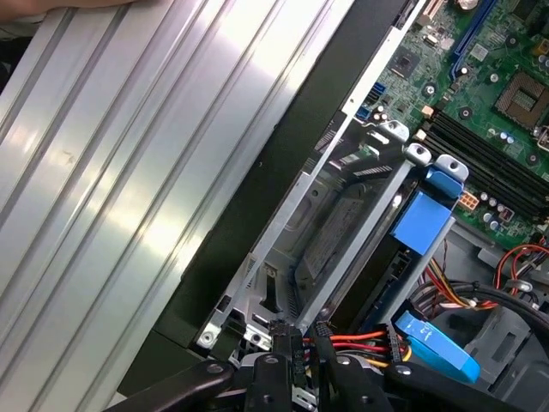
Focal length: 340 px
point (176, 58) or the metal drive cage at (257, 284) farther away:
point (176, 58)
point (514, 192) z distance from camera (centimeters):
30
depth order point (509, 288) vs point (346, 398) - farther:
point (509, 288)
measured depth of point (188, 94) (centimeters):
32
